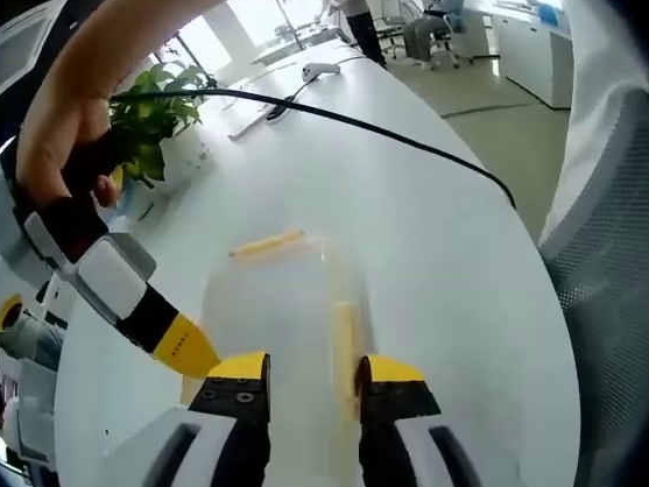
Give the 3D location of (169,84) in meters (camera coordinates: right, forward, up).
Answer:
(-0.333, 0.370, 0.345)

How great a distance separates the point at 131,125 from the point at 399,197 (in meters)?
0.521

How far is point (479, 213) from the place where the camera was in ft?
0.680

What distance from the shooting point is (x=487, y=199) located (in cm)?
21.1

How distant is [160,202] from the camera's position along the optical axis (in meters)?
0.553

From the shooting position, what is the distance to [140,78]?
12.67 inches

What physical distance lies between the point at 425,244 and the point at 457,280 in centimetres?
4.6

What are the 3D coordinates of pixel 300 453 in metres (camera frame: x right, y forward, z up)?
(-0.018, 0.143, -0.168)

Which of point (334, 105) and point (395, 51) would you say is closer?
point (334, 105)

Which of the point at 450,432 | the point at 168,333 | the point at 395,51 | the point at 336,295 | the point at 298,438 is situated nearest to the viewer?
the point at 450,432

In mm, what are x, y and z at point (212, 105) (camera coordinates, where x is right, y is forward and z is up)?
(-623, 1123, 776)

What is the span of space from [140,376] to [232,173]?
1.316ft

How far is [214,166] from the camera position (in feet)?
1.689

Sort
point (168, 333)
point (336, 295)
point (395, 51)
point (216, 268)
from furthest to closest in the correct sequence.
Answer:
point (395, 51)
point (216, 268)
point (336, 295)
point (168, 333)

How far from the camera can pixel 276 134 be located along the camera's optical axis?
47.6 centimetres

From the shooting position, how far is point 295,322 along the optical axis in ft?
0.681

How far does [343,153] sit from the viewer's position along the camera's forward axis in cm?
34.3

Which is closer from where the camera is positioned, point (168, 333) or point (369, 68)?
point (168, 333)

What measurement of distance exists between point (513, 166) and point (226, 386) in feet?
5.606

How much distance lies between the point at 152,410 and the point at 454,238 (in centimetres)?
40.8

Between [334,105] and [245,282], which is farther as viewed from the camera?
[334,105]

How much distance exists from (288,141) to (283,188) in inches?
5.59

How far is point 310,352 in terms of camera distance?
0.608 ft
